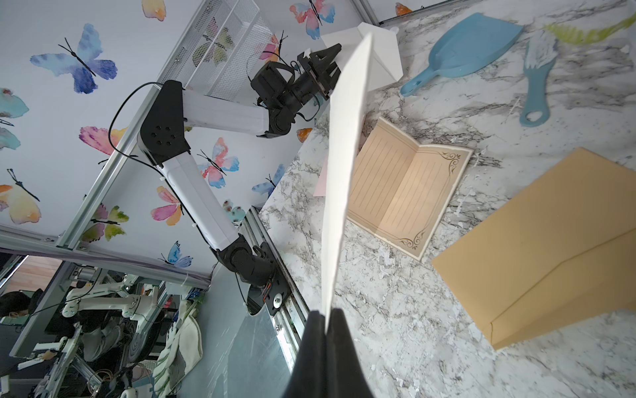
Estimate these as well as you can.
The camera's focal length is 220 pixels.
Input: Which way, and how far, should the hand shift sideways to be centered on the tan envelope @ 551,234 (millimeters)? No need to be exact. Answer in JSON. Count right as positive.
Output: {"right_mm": 266}
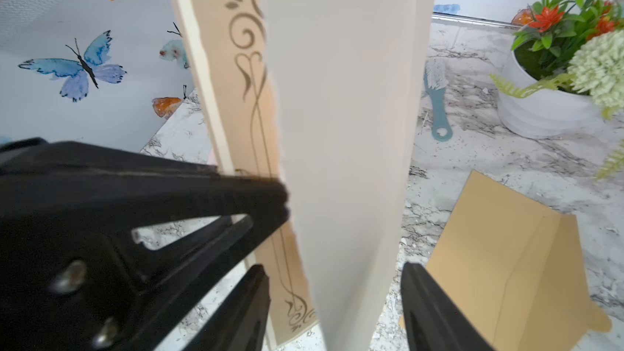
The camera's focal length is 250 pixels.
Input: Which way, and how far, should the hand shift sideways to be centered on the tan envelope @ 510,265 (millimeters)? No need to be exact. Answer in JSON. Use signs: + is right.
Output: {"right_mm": 219}
